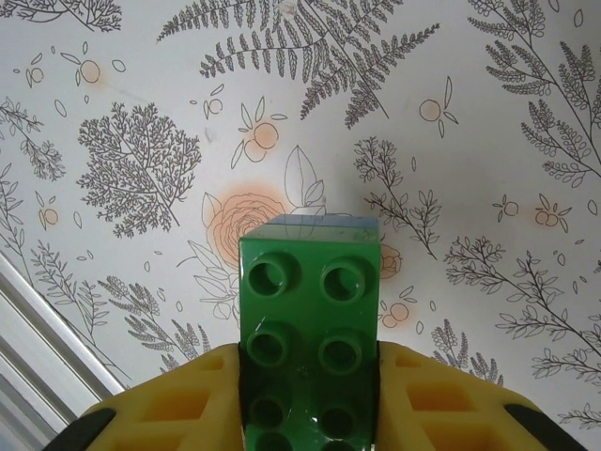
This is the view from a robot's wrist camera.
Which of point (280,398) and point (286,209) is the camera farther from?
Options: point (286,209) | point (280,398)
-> point (286,209)
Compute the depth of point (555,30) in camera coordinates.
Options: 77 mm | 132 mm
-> 132 mm
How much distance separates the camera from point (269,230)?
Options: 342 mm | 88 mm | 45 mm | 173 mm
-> 88 mm
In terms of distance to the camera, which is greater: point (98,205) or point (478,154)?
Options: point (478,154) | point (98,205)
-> point (98,205)
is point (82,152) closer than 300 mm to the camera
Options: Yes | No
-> Yes
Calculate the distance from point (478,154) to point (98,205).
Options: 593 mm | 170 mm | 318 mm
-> 170 mm
